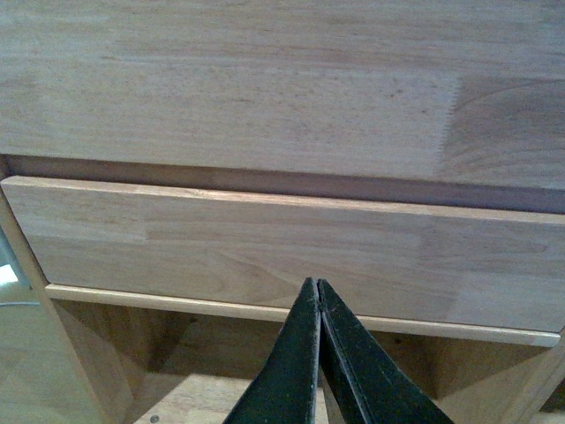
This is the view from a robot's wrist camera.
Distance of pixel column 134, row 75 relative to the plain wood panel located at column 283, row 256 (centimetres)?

19.5 centimetres.

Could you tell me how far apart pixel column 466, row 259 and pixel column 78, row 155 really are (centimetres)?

35.3 centimetres.

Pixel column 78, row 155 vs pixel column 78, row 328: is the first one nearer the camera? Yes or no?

Yes.

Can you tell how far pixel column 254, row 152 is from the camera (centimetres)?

28.0 centimetres.

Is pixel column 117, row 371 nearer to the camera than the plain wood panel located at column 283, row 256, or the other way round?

The plain wood panel located at column 283, row 256.

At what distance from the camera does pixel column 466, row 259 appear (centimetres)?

31.6 centimetres.

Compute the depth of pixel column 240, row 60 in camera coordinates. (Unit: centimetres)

24.4 centimetres.

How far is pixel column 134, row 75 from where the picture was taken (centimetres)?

25.6 centimetres.

